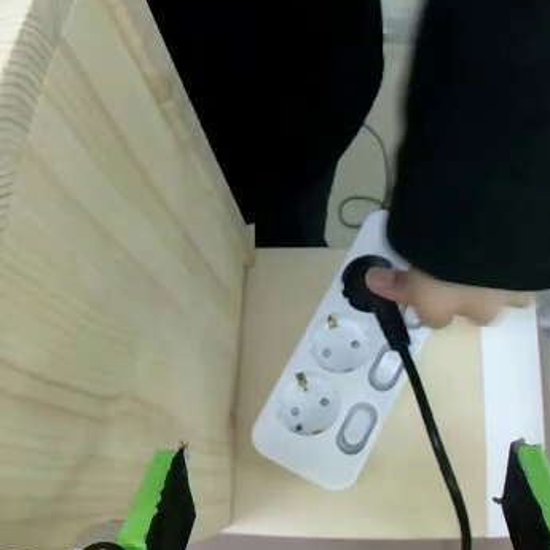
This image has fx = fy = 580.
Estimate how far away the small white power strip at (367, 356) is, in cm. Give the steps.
True size ≈ 6.6 cm
Endpoints: (308, 325), (404, 376)
Size in pixels = √((404 − 308)² + (376 − 325)²) = 109 px
Distance = focal length × true size ÷ size in pixels = 580 × 6.6 ÷ 109 = 35.1 cm
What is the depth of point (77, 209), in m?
0.156
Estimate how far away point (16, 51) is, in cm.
11.6
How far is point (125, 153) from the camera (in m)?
0.188
